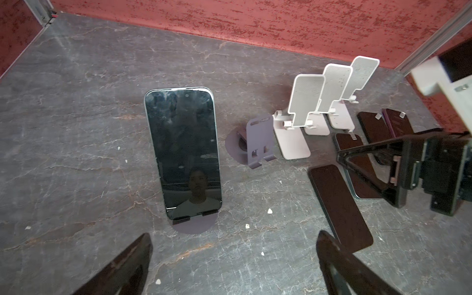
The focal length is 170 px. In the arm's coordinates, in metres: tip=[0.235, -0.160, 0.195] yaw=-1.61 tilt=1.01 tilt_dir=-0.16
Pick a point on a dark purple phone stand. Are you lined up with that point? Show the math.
Dark purple phone stand: at (190, 227)
Where the gripper would land, going straight down: (209, 249)
Error right in the image: about -0.032 m
Error up in the image: about 0.028 m
Image right, in the arm's axes = (cos(yaw), sin(yaw)) = (cos(-1.61), sin(-1.61)) = (-0.039, -0.999)
Image up, in the arm's axes = (-sin(yaw), cos(yaw)) = (0.999, -0.039)
Move = error right * image right + error up * image up = -0.032 * (-0.039, -0.999) + 0.028 * (0.999, -0.039) = (0.029, 0.031) m
Target = tip + move = (0.235, -0.160) + (0.029, 0.031) = (0.264, -0.129) m
Distance to move = sqrt(0.029^2 + 0.031^2) = 0.042 m
Lined up (within 0.02 m)? 0.042 >= 0.02, so no
